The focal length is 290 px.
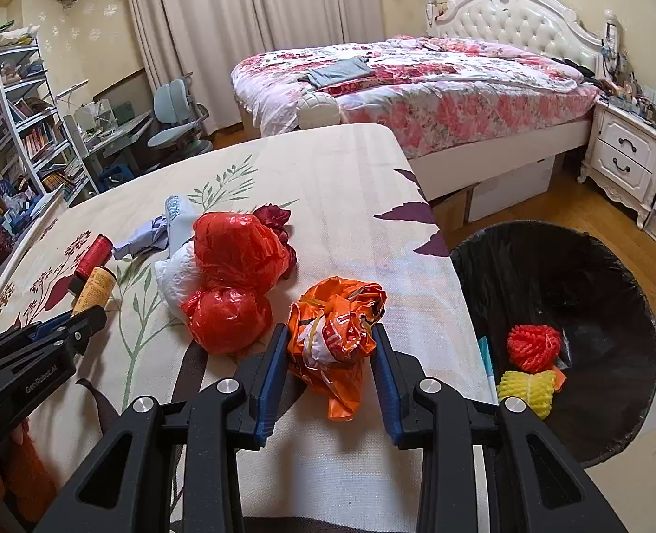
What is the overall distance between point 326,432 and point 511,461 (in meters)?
0.086

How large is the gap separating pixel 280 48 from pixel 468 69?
89.65 inches

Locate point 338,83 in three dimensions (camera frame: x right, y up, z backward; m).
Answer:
(0.023, 0.433, -0.582)

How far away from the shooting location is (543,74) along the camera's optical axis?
804 mm

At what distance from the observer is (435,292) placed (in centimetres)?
16.0

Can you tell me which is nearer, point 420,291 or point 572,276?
point 420,291

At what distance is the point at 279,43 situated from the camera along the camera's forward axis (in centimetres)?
212.8

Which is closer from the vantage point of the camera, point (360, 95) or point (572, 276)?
point (572, 276)

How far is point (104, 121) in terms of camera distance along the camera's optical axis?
170.7 centimetres

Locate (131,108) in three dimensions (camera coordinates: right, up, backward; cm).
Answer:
(-191.1, 151.3, -197.6)

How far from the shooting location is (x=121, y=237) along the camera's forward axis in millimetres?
267

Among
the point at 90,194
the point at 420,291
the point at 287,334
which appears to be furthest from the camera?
the point at 90,194

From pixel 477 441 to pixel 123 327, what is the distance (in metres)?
0.224

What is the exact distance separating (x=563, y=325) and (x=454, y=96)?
646mm

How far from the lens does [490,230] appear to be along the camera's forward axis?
0.897 feet

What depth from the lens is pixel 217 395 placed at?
2.80 inches

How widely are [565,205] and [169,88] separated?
9.520ft

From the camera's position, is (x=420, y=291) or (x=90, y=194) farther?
(x=90, y=194)

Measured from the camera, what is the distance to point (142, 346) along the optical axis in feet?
0.516

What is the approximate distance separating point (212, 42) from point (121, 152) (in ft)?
4.266

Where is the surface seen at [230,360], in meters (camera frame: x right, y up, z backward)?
(-0.053, -0.052, -0.145)

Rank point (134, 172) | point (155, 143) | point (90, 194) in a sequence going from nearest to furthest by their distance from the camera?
1. point (90, 194)
2. point (155, 143)
3. point (134, 172)

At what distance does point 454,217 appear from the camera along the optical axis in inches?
40.07
